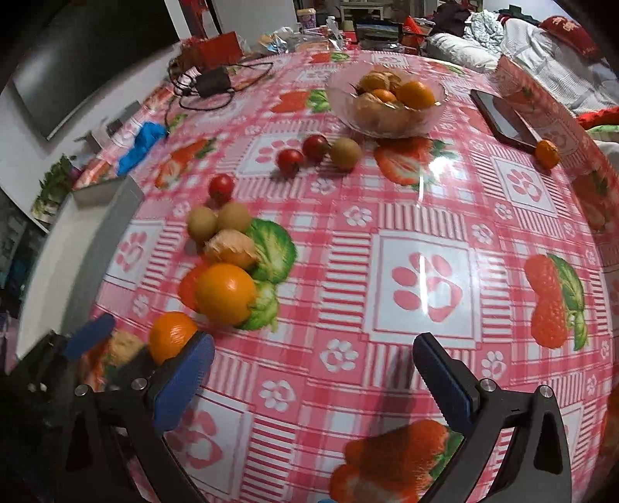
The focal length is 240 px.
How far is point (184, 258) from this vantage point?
6.53 inches

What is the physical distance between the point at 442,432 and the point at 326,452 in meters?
0.064

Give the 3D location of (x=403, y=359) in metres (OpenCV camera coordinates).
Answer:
(0.049, 0.051, 0.115)

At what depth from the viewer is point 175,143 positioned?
0.865 feet

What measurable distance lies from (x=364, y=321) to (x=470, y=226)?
0.107 meters

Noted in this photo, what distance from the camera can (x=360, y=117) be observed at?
0.590 feet

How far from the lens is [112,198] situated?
0.221 meters

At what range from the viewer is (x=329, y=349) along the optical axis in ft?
0.405

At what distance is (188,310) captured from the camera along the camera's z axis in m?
0.146

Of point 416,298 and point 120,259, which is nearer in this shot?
point 416,298

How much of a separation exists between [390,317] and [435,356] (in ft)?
0.145

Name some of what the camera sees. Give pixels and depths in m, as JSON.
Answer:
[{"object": "kiwi", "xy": [345, 153], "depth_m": 0.168}]

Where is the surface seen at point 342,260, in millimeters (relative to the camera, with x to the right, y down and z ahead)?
(19, -3, 147)

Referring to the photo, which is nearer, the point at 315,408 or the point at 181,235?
the point at 315,408

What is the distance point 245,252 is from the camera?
5.27 inches

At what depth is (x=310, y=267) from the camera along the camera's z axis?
14.8 cm

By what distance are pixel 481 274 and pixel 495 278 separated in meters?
0.012

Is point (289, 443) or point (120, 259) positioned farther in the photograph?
point (120, 259)
